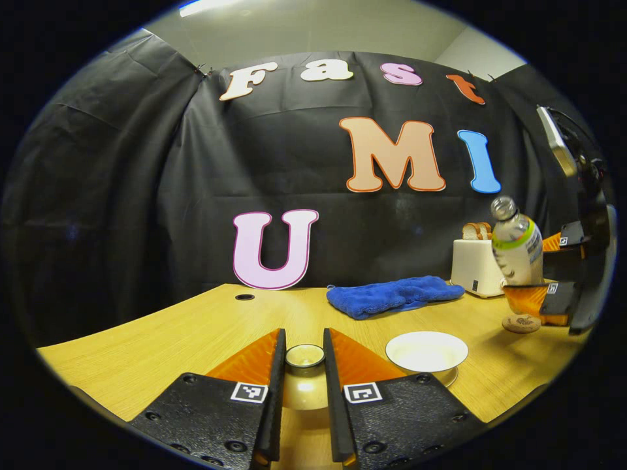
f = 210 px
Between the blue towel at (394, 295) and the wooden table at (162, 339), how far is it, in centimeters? 50.1 centimeters
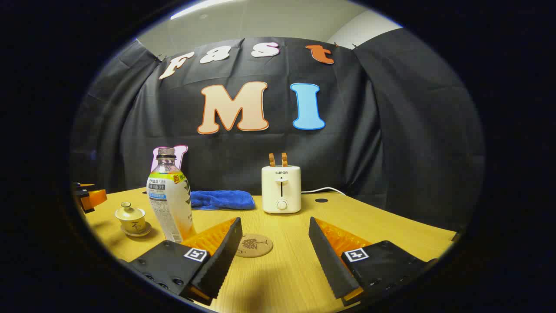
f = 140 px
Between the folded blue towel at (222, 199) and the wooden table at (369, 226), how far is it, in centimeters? 53.3 centimeters
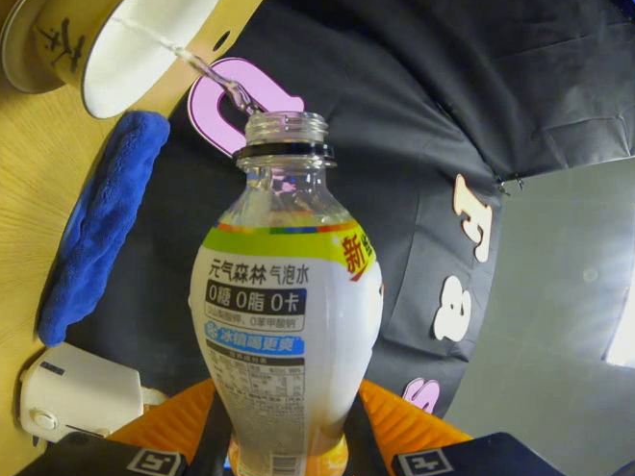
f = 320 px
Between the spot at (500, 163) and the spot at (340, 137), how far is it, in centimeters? 83.5 centimeters
